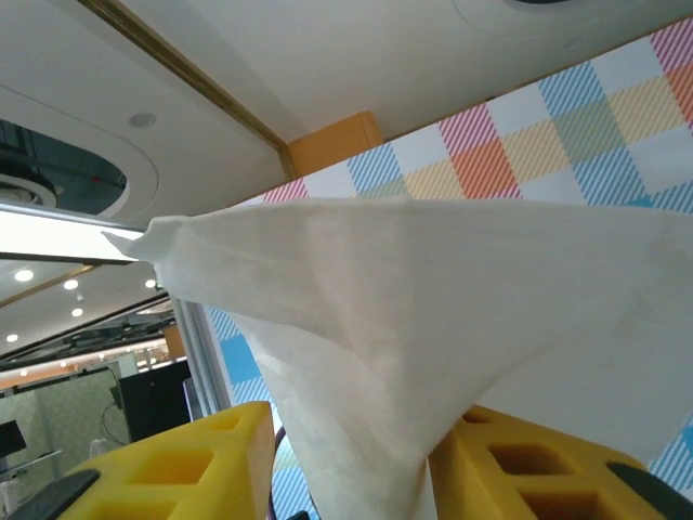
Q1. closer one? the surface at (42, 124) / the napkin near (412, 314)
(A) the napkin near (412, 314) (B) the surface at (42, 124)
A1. A

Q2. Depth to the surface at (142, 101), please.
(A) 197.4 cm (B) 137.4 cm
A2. A

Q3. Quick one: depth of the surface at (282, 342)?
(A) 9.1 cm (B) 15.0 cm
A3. A

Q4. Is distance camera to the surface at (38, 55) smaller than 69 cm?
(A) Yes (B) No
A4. B

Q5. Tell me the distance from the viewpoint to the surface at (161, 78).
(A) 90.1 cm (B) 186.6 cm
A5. B

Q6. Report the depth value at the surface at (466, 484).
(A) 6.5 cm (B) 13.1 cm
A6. A

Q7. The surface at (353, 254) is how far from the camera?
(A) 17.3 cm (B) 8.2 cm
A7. B

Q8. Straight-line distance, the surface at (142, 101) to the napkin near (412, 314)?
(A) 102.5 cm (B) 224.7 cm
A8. B

